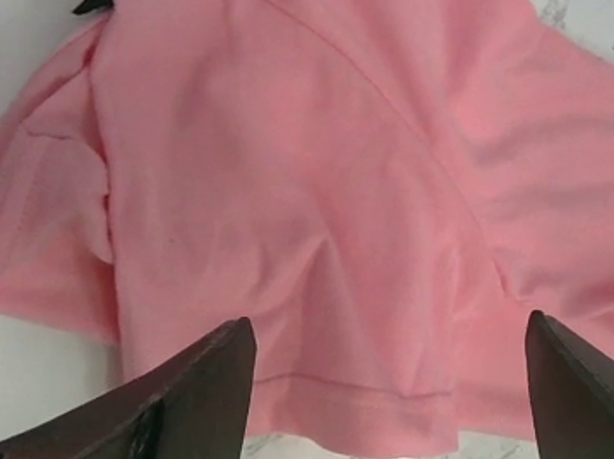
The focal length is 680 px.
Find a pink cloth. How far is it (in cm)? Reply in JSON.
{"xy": [321, 132], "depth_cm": 24.4}
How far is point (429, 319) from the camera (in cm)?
28.6
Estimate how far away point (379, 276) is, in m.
0.27
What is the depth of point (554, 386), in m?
0.12
